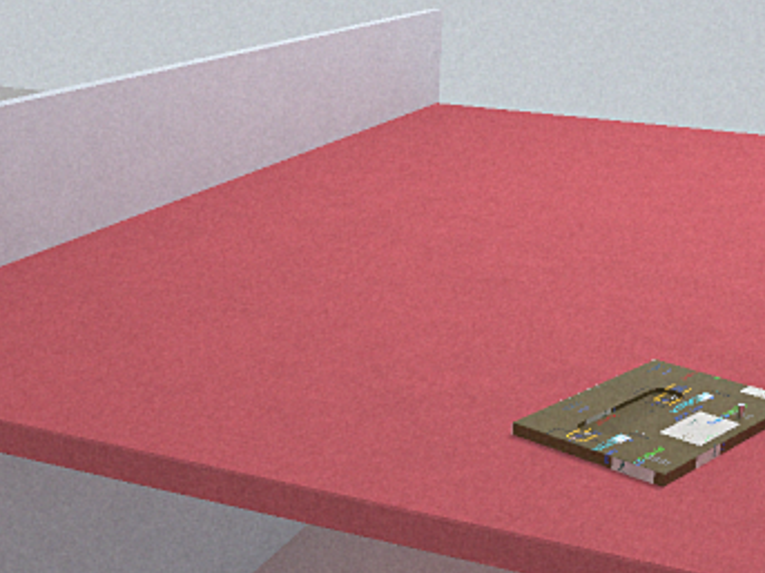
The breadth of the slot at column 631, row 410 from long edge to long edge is 3.0 centimetres.
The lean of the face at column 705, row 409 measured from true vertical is 90°.
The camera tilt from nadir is 73°.
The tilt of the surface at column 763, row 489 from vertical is 90°.
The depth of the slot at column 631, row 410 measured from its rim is 0.5 centimetres.
